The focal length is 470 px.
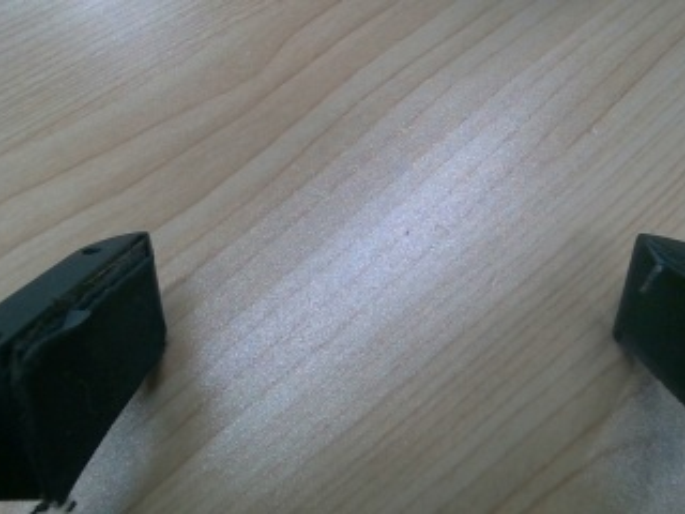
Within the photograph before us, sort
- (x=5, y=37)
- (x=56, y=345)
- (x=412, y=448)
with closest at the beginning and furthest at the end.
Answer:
(x=56, y=345)
(x=412, y=448)
(x=5, y=37)

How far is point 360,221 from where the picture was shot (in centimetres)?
10.7

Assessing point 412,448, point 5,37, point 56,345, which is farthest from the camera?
point 5,37

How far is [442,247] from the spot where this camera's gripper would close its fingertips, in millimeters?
12

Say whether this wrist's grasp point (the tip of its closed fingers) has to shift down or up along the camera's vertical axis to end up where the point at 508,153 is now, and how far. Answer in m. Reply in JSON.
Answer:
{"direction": "up", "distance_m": 0.028}

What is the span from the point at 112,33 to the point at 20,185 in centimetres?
5.0

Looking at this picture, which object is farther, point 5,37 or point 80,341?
point 5,37

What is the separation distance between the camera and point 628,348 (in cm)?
9.1

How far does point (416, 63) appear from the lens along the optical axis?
125 millimetres

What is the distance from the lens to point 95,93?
12.2 centimetres

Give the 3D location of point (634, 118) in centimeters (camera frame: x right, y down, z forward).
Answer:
(7.6, -3.6, 11.8)

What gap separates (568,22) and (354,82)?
6.6 cm

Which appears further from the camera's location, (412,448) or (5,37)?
(5,37)

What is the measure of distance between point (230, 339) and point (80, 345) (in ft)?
0.120

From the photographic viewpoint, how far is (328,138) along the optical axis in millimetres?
116

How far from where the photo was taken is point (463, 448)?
0.088m

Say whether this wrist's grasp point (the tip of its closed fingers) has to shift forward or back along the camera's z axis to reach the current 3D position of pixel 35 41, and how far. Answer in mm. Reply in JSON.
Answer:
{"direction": "forward", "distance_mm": 18}

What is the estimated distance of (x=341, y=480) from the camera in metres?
0.087

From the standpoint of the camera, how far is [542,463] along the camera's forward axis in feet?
0.286

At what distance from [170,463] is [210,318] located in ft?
0.094

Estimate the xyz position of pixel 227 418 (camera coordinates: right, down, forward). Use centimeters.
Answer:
(-2.2, 3.1, 9.1)

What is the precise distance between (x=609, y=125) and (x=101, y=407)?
0.128 m

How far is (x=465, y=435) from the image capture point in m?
0.089

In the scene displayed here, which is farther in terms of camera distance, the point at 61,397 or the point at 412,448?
the point at 412,448

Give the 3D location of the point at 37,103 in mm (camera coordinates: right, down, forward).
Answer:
(-78, -39, 121)

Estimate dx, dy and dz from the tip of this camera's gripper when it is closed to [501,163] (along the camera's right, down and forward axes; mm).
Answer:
(25, -25, 2)
